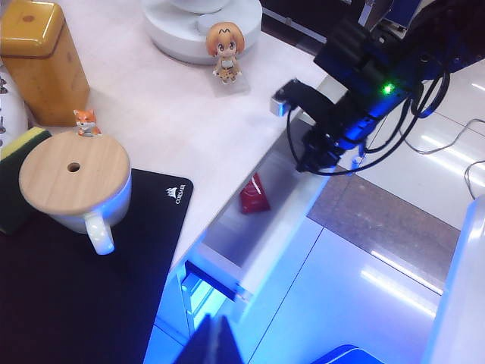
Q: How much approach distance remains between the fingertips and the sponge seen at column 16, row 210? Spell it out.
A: two hundred fifty-one millimetres
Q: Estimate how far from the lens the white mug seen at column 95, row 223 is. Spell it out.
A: three hundred thirty-four millimetres
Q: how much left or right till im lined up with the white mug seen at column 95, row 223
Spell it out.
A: left by one hundred forty-two millimetres
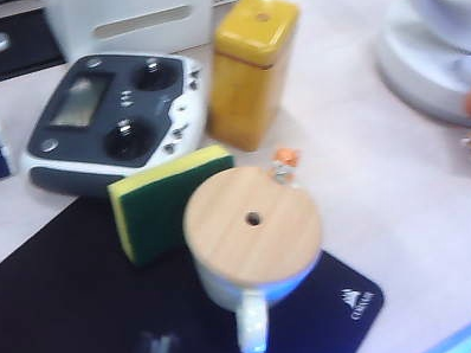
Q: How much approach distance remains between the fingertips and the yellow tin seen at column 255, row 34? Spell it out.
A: three hundred ninety millimetres
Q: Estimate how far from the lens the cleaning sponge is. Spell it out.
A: four hundred thirty-one millimetres
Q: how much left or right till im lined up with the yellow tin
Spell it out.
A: right by forty-four millimetres
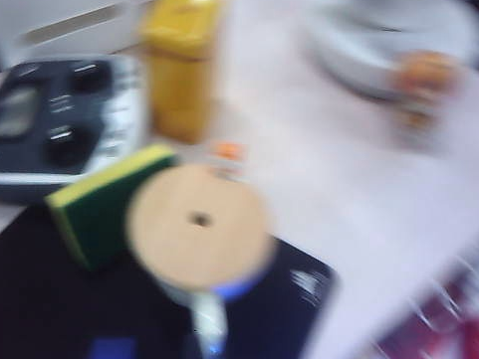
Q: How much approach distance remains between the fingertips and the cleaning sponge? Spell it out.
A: two hundred twenty-four millimetres
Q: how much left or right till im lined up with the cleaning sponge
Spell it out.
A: left by eighty-one millimetres
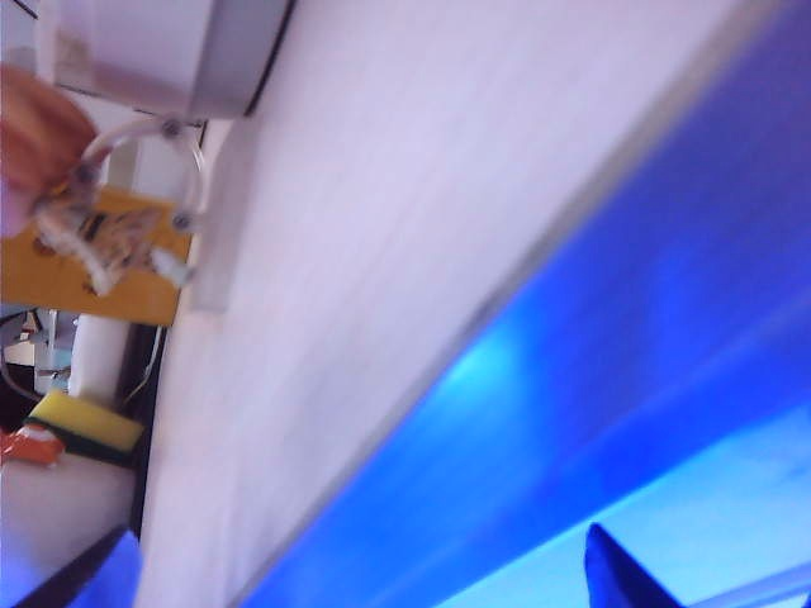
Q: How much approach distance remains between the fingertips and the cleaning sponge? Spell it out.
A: two hundred twenty-six millimetres
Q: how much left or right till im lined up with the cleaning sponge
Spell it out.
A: left by two hundred fourteen millimetres
